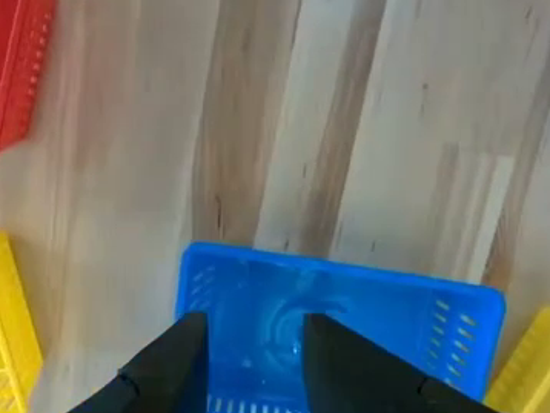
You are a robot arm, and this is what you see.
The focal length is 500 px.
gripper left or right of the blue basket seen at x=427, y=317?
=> left
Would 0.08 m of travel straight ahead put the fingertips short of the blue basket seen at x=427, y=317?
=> Yes
